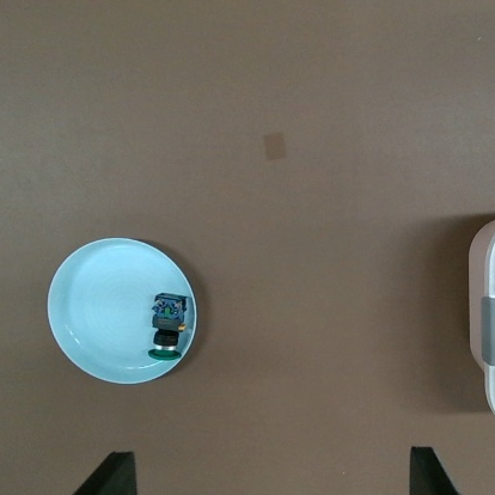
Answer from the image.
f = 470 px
The physical width of the glossy light blue plate @ (105, 285) comes out to 18 centimeters.
The distance between the lens and the glossy light blue plate @ (105, 285) is 57 centimeters.
